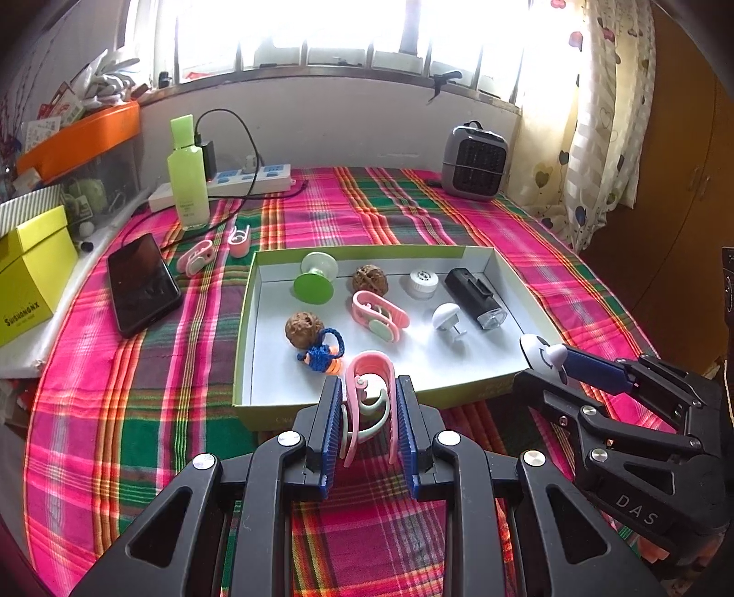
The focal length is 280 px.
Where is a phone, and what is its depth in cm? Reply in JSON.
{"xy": [146, 293], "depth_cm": 21.6}
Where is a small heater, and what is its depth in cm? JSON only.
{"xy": [475, 156], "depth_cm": 40.6}
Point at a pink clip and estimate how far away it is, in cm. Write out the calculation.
Location: (373, 312)
Edges: (369, 328), (387, 300)
Size in the image = √((387 - 369)² + (328 - 300)²) = 33 px
Physical size ≈ 2.7 cm
Distance from the camera = focal length · physical size / size in the image = 280 · 2.7 / 33 = 22.9 cm
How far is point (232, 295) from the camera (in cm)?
23.8
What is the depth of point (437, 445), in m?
0.075
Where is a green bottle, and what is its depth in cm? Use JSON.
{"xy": [187, 175], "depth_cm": 26.7}
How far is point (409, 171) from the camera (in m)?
0.538
